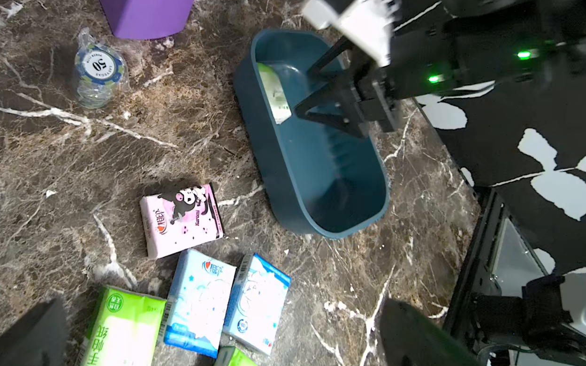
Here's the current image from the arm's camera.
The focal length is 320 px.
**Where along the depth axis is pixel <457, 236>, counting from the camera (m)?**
It's 0.662 m away.

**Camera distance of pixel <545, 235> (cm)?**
Close to 82.5 cm.

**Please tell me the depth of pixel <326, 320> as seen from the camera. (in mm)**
413 mm or so.

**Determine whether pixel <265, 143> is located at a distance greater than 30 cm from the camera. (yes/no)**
Yes.

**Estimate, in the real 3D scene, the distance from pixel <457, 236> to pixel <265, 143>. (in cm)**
It's about 45.8 cm.

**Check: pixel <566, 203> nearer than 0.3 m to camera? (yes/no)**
No.

